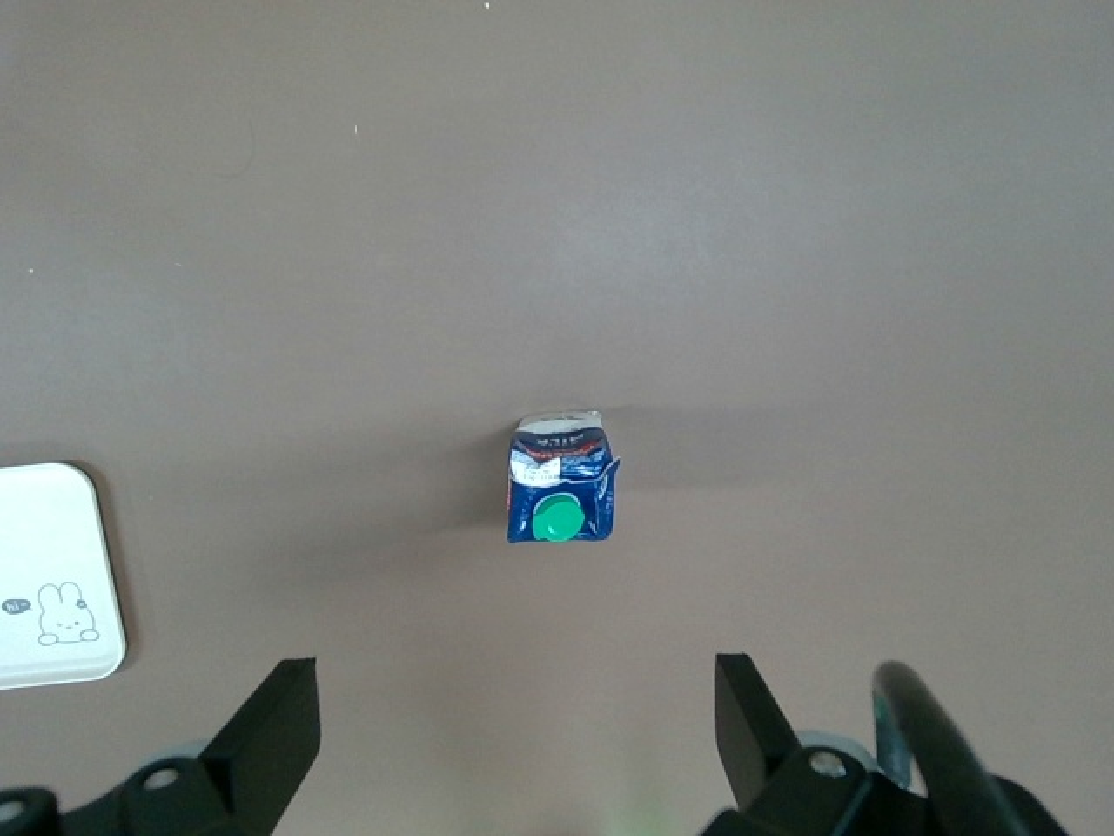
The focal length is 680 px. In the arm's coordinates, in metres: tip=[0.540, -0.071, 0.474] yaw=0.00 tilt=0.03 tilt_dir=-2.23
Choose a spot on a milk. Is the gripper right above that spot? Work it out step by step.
Milk: at (559, 485)
Spot straight below the gripper: (549, 444)
Error right in the picture ≈ 0.008 m
Error up in the picture ≈ -0.020 m
Picture right, in the arm's axes = (cos(yaw), sin(yaw)) = (cos(0.00), sin(0.00)) = (1.000, 0.000)
Picture up, in the arm's axes = (-sin(yaw), cos(yaw)) = (0.000, 1.000)
Move = error right * picture right + error up * picture up = 0.008 * (1.000, 0.000) + (-0.020) * (0.000, 1.000) = (0.008, -0.020) m
Target = tip + move = (0.540, -0.071) + (0.008, -0.020) = (0.548, -0.091) m
Length of the move = sqrt(0.008^2 + (-0.020)^2) = 0.022 m
Lined up (within 0.02 m)? 0.022 >= 0.02, so no
